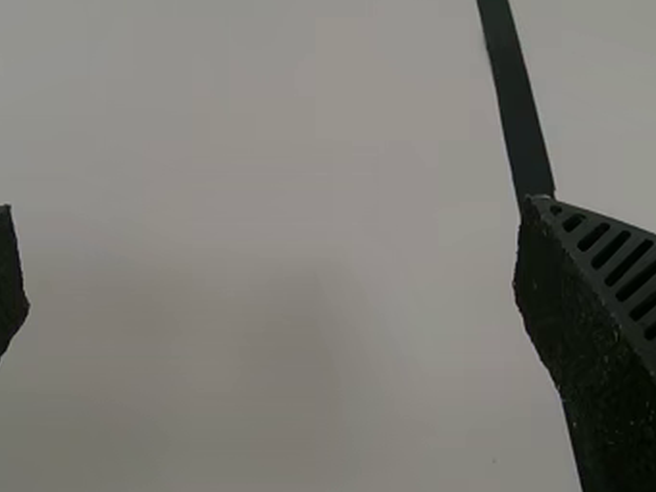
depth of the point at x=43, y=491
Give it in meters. 0.271m.
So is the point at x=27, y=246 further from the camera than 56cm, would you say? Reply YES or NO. NO
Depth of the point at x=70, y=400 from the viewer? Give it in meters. Its depth is about 0.292m.
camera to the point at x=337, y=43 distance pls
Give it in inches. Maybe 16.8in.
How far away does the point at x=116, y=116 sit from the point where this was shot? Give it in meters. Looks like 0.388m.
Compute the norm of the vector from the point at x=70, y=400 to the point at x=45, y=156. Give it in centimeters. Best guess: 13.6cm.
